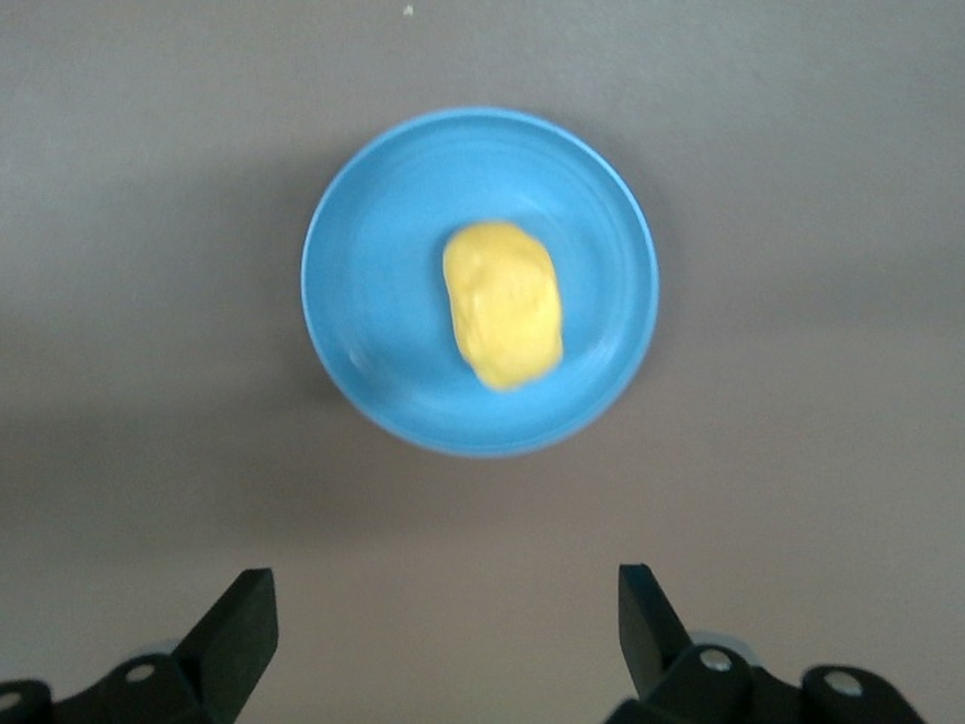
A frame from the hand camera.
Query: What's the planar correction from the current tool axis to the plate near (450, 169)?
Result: 0.007 meters left and 0.145 meters up
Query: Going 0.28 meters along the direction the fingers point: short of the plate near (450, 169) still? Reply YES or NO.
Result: NO
